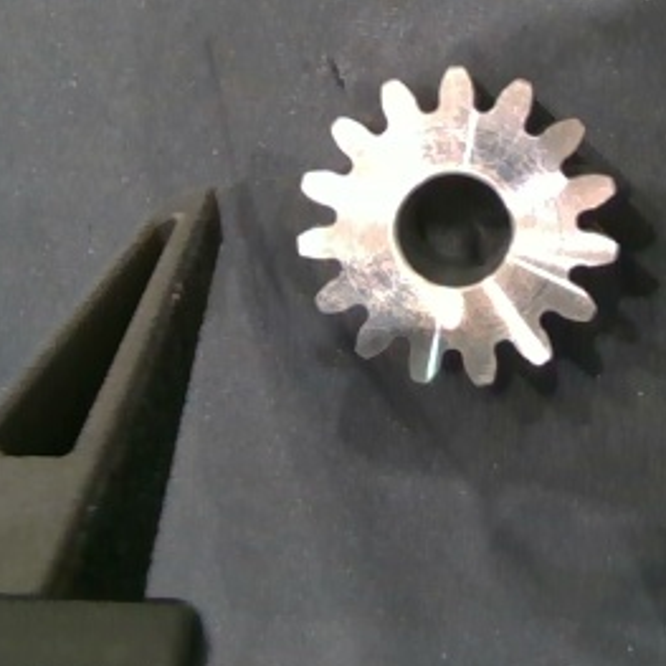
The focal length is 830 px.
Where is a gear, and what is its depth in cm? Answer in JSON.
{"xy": [457, 241], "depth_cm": 12.8}
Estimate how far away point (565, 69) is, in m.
0.13
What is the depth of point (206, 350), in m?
0.14
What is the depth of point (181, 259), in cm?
10.4
